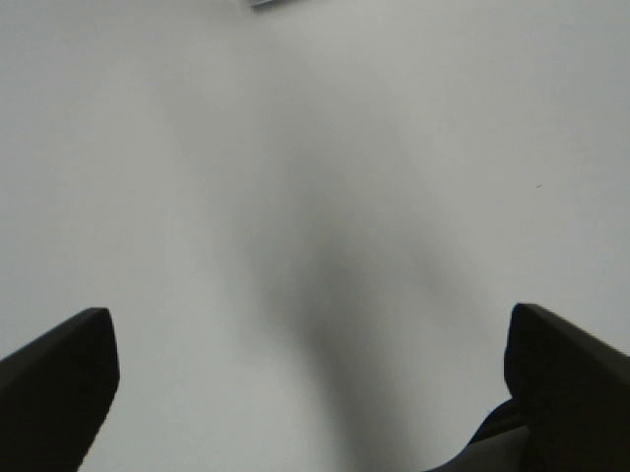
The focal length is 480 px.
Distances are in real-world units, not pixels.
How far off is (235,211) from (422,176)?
140 millimetres

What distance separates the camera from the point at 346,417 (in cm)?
32.4

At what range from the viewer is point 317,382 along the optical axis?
1.078 ft

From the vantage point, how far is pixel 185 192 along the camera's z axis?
356 mm

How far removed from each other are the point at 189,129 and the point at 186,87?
0.034 metres

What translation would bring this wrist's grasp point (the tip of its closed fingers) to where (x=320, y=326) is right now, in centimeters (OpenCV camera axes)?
(0.5, 4.6, 21.5)

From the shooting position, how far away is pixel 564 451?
99 millimetres

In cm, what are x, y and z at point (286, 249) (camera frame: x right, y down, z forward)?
(-1.9, 2.5, 34.7)

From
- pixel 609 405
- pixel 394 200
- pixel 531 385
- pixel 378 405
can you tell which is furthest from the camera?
pixel 394 200

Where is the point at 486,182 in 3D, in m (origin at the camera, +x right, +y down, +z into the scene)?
(0.127, -0.024, 0.356)

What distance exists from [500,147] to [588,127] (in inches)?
2.64

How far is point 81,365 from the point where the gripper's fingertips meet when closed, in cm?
5.2

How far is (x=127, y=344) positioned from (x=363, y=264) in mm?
172

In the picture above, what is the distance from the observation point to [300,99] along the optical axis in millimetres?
370

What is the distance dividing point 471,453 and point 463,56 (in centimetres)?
28.4

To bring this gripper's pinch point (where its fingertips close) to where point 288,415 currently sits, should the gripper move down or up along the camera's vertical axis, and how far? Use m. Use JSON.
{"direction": "down", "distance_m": 0.102}

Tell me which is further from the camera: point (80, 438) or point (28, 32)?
point (28, 32)

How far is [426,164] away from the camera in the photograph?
35.9 centimetres

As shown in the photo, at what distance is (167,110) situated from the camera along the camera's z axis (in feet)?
1.212

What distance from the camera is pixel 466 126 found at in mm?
365

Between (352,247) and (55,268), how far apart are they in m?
0.211

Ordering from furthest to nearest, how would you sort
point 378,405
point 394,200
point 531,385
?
point 394,200 → point 378,405 → point 531,385

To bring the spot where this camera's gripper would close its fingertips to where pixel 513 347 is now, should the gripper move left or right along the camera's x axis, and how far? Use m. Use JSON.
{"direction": "right", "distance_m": 0.049}

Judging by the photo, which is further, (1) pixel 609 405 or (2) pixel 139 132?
(2) pixel 139 132

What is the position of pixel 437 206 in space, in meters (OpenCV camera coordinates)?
(0.090, -0.006, 0.353)

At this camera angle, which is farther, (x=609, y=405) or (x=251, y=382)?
(x=251, y=382)

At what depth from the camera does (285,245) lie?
1.142ft
